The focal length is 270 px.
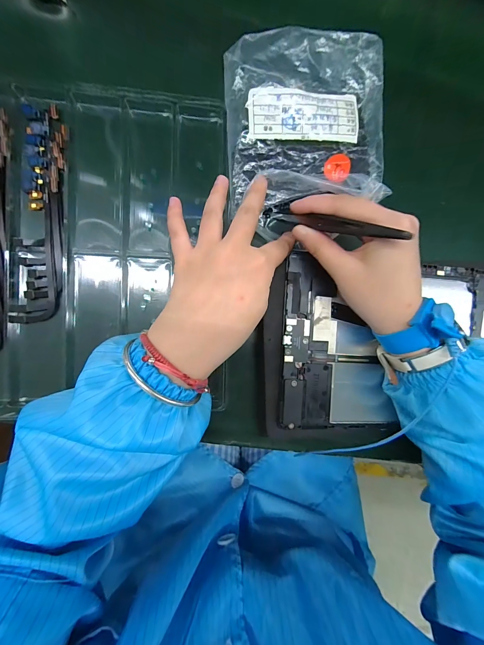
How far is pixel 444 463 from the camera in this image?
0.695 ft

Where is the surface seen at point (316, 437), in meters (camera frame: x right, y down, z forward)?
(0.067, 0.104, 0.247)

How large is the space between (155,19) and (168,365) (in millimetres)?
451

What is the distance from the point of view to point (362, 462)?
1.037 metres

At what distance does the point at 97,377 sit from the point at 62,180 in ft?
0.550

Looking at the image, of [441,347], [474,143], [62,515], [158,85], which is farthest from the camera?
[158,85]

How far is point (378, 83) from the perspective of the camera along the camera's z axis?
0.240m

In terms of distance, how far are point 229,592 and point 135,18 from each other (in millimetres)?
599

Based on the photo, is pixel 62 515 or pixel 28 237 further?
pixel 28 237

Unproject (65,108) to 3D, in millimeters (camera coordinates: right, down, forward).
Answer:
(-142, -172, 221)

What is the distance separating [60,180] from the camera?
221mm

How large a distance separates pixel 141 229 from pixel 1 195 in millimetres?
105

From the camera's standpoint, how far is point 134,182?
0.761 feet

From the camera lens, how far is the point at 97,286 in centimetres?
22.8

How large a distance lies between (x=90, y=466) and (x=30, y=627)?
8.0 cm

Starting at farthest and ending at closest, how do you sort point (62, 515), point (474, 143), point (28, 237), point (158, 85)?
point (158, 85)
point (474, 143)
point (28, 237)
point (62, 515)

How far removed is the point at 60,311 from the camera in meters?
0.225

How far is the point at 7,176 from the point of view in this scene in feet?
0.702

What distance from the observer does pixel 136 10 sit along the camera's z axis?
0.327 m

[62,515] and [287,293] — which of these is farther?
[287,293]

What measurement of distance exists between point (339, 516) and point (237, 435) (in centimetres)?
26.3

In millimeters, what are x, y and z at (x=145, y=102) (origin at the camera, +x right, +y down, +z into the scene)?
(-81, -185, 231)

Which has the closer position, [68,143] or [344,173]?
[68,143]
